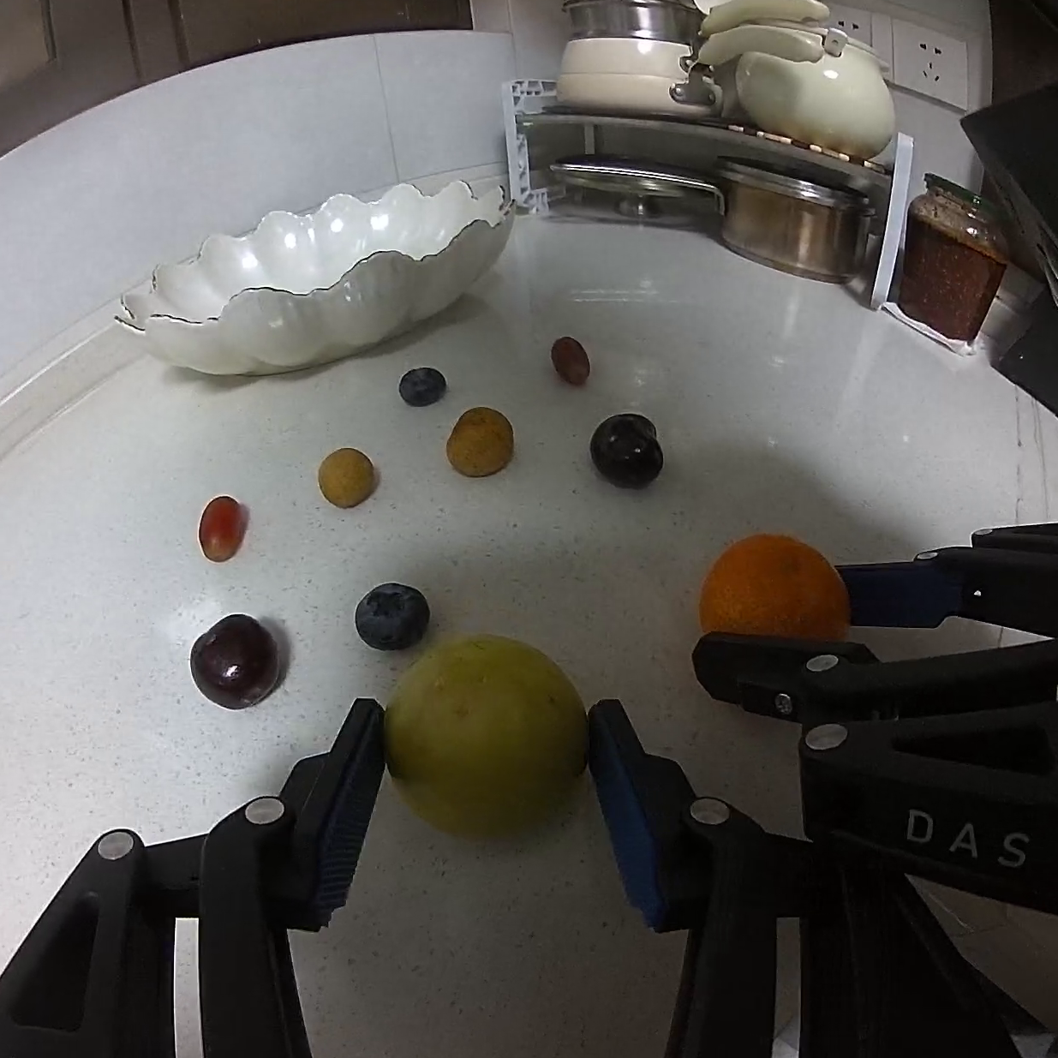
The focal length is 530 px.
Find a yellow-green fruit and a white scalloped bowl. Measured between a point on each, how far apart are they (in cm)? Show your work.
Yellow-green fruit: at (484, 716), depth ≈ 9.8 cm
White scalloped bowl: at (374, 287), depth ≈ 22.6 cm
Offset across the image ≈ 17.7 cm
Depth offset = 22.6 - 9.8 = 12.8 cm
Straight-line distance = sqrt(offset across the image^2 + depth offset^2) = sqrt(17.7^2 + 12.8^2) = 21.8 cm
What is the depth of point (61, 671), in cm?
16.6
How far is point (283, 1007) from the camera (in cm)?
3.9
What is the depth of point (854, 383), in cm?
24.5
